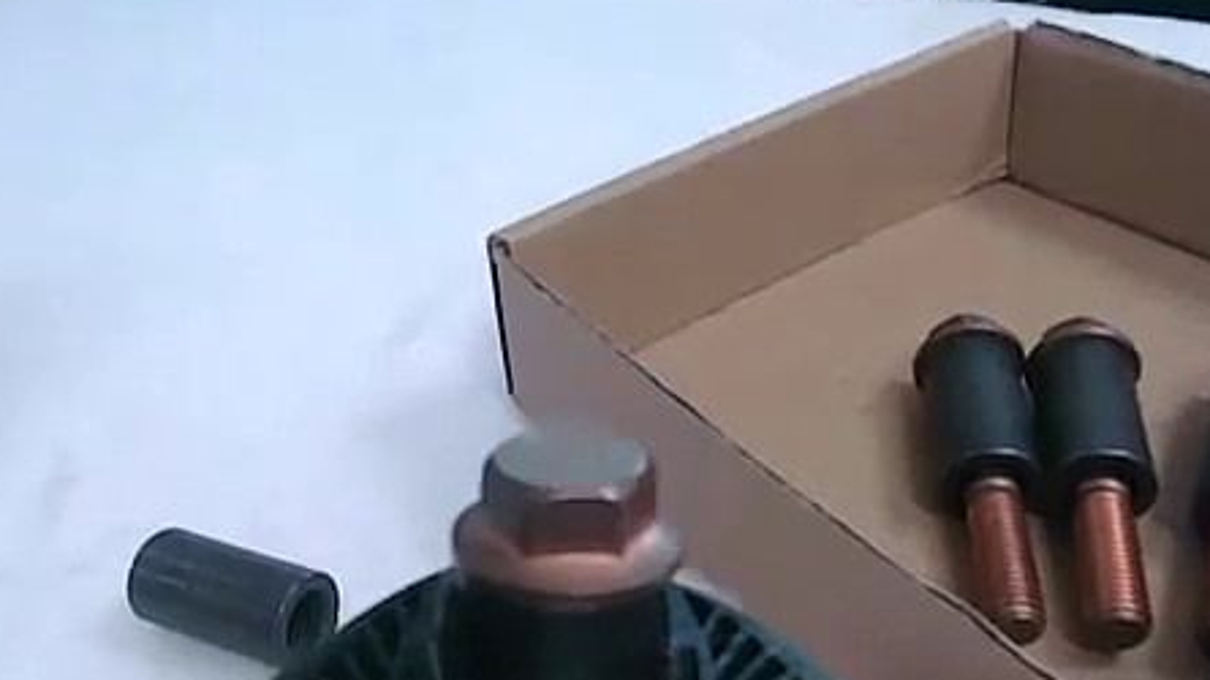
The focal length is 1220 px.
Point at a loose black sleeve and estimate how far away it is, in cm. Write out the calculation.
Location: (229, 591)
Edges: (217, 646), (248, 550)
Size in pixels = sqrt((248 - 217)^2 + (646 - 550)^2) = 101 px
Actual size ≈ 1.8 cm
Distance = focal length * actual size / size in pixels = 1220 * 1.8 / 101 = 21.7 cm
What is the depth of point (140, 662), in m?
0.226
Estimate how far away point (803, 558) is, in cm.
19.6
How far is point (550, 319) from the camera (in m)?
0.237
